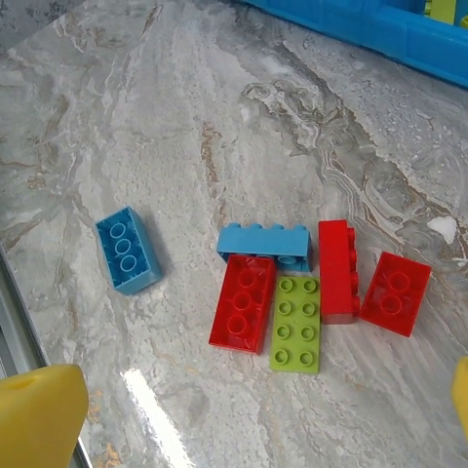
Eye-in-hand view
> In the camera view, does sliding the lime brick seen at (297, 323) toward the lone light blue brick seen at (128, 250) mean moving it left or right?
left
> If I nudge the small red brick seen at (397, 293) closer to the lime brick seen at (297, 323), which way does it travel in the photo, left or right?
left
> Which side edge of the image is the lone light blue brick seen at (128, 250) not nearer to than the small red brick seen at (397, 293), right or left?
right
